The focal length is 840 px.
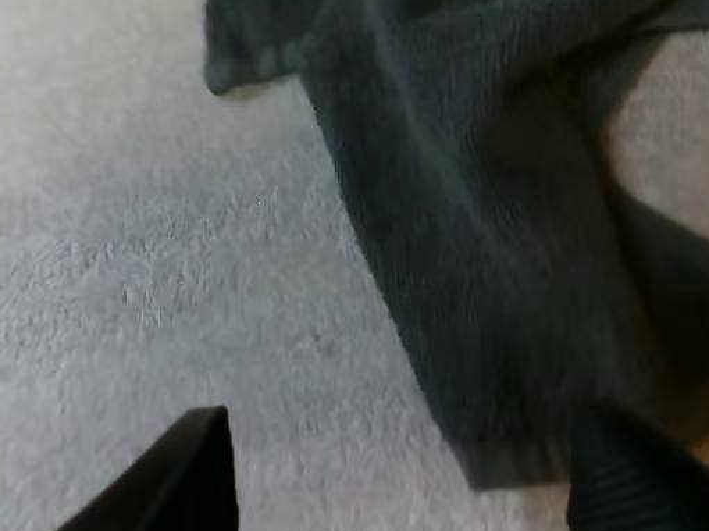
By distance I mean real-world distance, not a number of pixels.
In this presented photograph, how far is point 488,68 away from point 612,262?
0.077 meters

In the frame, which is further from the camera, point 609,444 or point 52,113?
point 52,113

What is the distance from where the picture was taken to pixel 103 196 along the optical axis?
1.210 ft

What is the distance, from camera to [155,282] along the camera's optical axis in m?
0.341

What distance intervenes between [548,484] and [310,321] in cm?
10.4

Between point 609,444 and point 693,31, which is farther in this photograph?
point 693,31

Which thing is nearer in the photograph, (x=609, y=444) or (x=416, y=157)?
(x=609, y=444)

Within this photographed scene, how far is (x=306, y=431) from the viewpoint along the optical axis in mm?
295

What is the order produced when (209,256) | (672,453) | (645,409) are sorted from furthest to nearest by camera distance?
(209,256), (645,409), (672,453)

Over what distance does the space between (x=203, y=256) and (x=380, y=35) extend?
4.32 inches

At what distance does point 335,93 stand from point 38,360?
162 mm

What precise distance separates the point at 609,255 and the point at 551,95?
6.3cm

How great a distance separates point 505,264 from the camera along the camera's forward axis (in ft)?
0.877

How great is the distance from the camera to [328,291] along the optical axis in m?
0.312

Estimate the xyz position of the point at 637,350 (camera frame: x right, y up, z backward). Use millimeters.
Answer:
(83, -25, -248)

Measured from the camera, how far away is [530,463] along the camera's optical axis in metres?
0.252

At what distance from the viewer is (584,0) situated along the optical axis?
285 millimetres

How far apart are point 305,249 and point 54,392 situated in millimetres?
116

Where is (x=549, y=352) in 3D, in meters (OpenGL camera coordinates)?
(0.059, -0.026, -0.256)

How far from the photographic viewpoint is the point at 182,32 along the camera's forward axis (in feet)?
1.280

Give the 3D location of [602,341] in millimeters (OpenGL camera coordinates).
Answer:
(73, -22, -251)

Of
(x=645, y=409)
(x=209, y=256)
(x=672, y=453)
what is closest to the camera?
(x=672, y=453)

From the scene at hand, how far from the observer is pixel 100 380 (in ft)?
1.089
